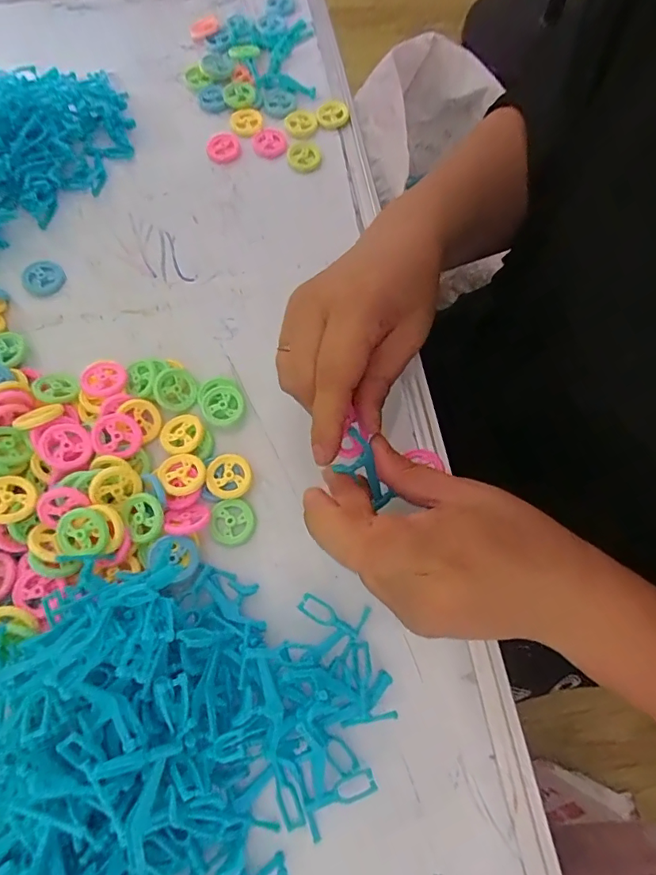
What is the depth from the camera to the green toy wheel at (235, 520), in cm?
30.5
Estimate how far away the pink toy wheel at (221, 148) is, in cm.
42.1
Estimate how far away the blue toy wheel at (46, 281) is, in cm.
36.8
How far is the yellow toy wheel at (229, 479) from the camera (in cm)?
31.0
